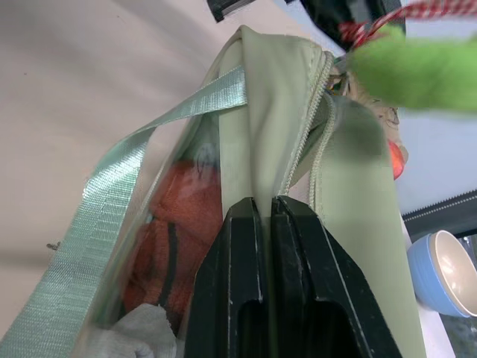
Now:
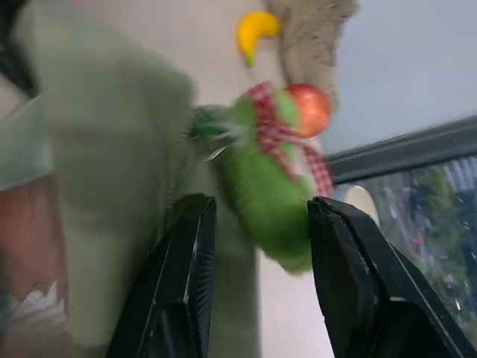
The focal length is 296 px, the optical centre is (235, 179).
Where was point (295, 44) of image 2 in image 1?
hidden
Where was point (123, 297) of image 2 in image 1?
on the gripper
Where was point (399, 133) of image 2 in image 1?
out of view
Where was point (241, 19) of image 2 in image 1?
hidden
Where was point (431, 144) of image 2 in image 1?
out of view
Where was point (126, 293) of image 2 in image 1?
on the gripper
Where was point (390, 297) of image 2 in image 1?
on the gripper
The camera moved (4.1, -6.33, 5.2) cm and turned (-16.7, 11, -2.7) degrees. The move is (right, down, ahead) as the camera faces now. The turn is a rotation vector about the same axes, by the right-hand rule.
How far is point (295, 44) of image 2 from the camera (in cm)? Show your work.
In image 1: hidden, so can't triangulate
Depth by eye ≈ 47.2 cm
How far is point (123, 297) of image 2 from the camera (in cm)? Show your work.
In image 1: it moves with the camera, so can't triangulate
Depth by eye ≈ 6.8 cm
